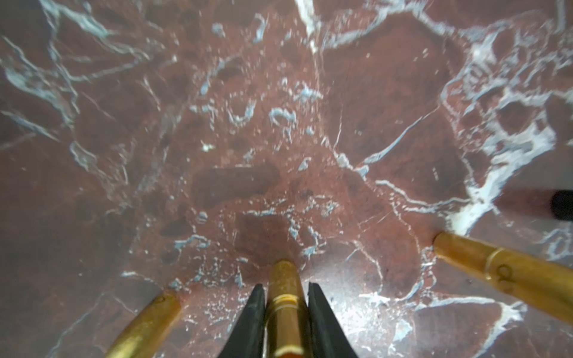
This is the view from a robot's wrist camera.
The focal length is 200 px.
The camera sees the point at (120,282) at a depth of 0.116 metres.
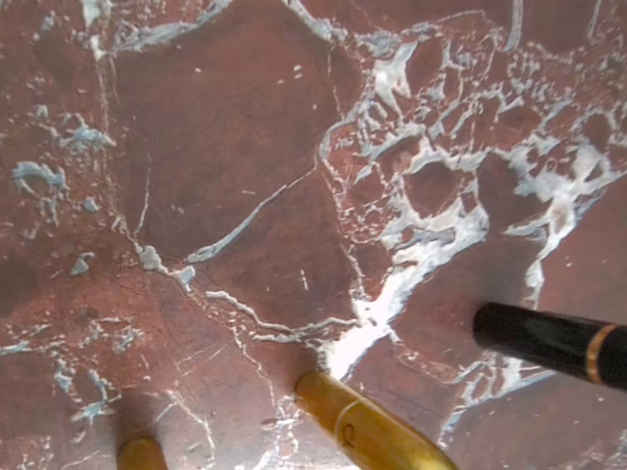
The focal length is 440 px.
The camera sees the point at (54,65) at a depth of 0.136 metres.
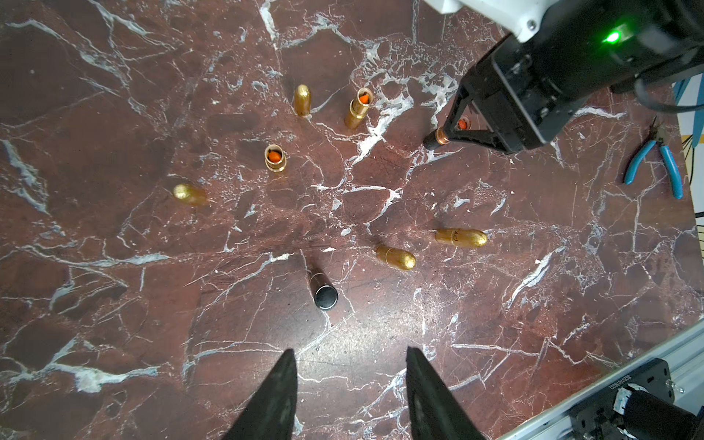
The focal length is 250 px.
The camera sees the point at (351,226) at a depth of 0.290 metres.
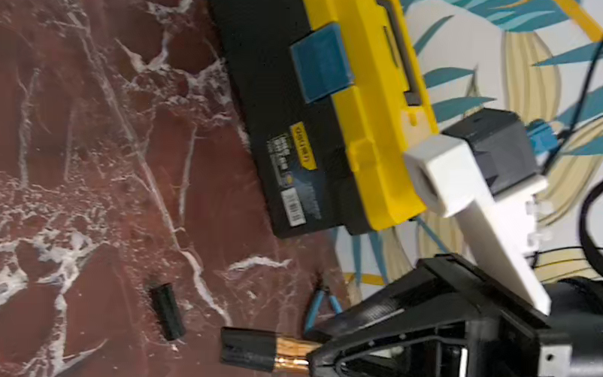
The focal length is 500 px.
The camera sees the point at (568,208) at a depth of 0.698 metres.
